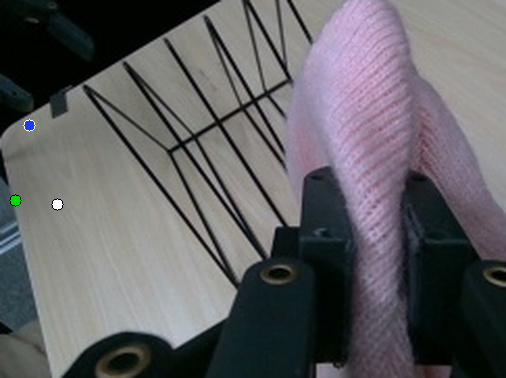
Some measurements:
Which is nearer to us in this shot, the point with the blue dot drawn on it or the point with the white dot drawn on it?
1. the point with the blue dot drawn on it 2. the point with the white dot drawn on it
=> 2.
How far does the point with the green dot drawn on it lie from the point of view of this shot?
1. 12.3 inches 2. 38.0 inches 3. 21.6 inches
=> 3.
